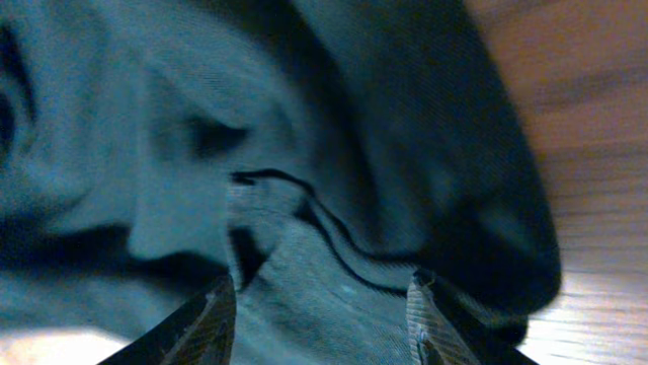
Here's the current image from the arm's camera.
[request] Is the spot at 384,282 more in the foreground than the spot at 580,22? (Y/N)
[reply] N.
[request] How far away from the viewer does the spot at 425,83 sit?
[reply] 94 millimeters.
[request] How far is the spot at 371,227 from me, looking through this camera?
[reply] 115 millimeters.
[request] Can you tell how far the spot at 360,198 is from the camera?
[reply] 113 millimeters.
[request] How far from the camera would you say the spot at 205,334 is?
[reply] 72 millimeters.
